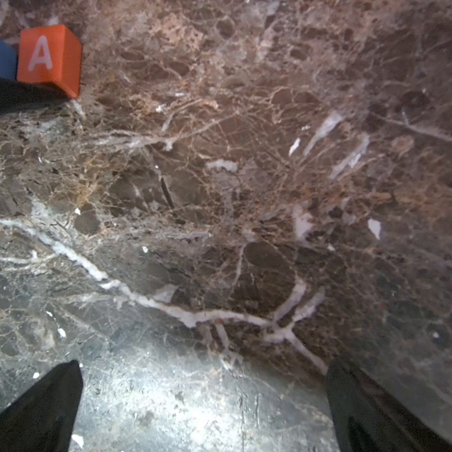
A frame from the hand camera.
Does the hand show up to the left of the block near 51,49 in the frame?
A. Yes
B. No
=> B
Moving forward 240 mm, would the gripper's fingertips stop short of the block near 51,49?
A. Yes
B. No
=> B
